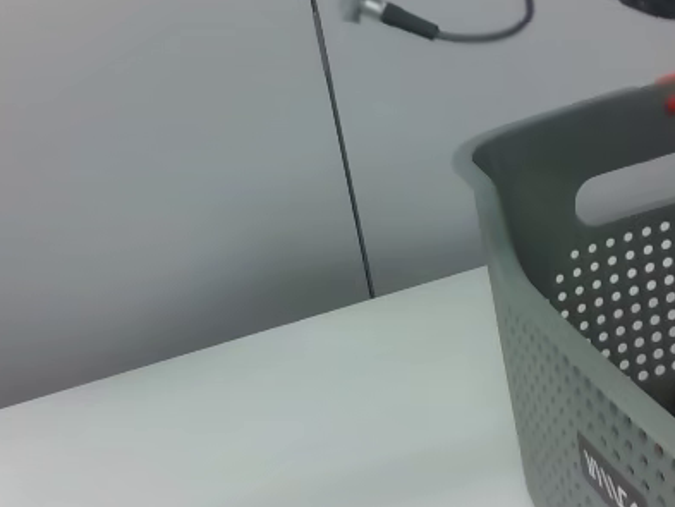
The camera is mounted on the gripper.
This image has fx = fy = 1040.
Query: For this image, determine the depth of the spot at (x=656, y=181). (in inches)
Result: ~36.0 in
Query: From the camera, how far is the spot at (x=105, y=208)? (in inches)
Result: ~33.0 in
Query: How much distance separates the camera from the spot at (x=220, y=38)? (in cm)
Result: ~80.6 cm
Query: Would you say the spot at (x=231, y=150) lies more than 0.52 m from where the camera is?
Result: Yes
